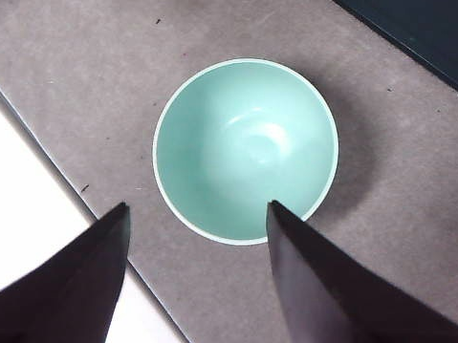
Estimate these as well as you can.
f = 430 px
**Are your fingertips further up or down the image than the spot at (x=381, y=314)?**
Up.

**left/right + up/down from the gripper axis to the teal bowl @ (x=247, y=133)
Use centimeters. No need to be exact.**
Right 4 centimeters, down 6 centimeters.

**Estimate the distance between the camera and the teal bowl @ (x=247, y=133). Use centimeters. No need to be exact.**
Approx. 33 centimeters.

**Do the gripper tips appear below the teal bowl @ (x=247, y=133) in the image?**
Yes.

